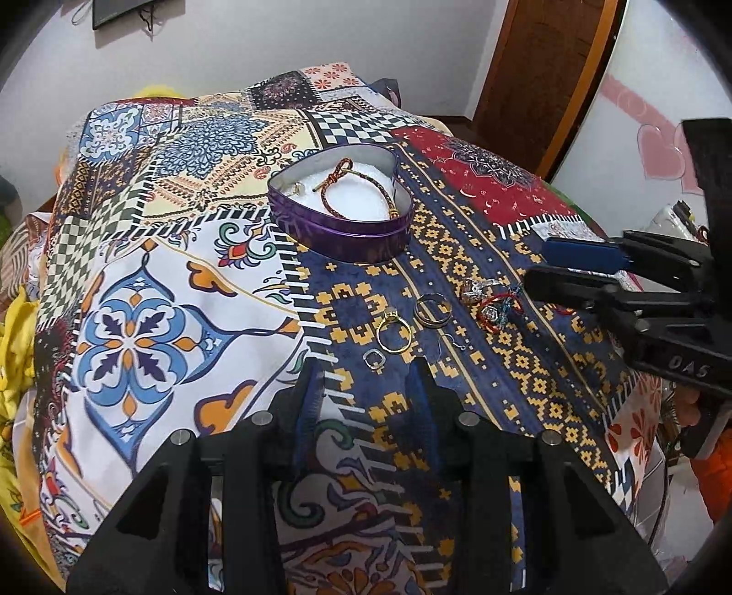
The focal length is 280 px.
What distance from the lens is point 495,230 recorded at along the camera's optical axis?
0.649ft

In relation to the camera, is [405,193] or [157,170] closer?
[405,193]

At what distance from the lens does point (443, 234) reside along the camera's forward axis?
193 millimetres

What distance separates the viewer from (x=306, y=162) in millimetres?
191

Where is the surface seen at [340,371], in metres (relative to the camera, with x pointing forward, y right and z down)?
(0.132, -0.013, 0.037)

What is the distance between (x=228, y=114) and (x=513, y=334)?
14.38 inches

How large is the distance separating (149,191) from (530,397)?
31.7 cm

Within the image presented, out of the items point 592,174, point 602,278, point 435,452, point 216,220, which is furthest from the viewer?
point 592,174

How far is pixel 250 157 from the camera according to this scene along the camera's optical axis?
0.219 metres

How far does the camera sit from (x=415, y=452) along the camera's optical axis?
110 millimetres

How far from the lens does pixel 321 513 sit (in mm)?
75

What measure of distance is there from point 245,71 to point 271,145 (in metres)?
1.165

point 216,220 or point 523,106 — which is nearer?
point 216,220

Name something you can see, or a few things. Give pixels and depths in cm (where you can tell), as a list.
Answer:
- small earring (295, 186): 18.3 cm
- braided bracelet (362, 192)
- dark band (433, 309)
- purple heart-shaped tin (347, 234): 16.0 cm
- gold ring (393, 332)
- patchwork cloth (137, 343): 10.1 cm

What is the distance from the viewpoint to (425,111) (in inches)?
62.74

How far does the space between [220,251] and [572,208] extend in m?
0.359

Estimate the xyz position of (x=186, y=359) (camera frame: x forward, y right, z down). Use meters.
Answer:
(0.111, -0.086, 0.031)

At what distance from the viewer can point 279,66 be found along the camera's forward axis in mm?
936
